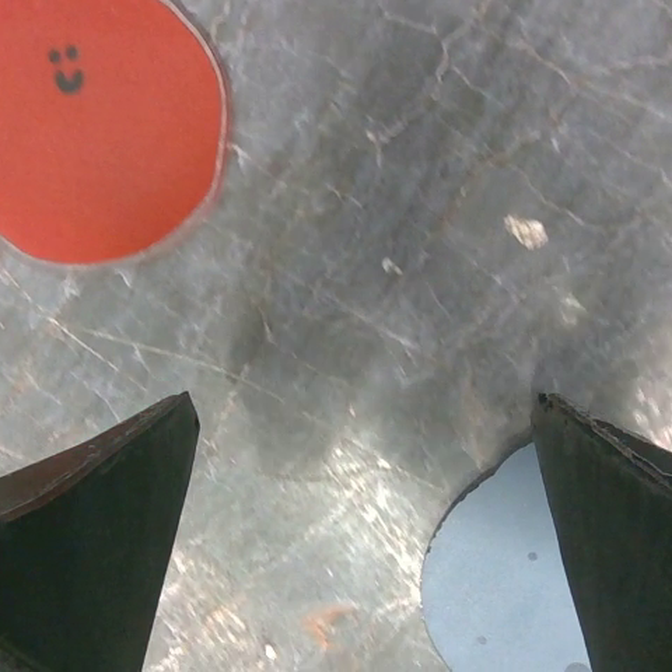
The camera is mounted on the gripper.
- If you cut the picture in two and binned the half without the red smiley coaster at [86, 118], which half, right or left, did you bin?
= right
- To blur out the part of the grey-blue coaster at [497, 605] for privacy, which half of the image should I blur, left or right?
= right
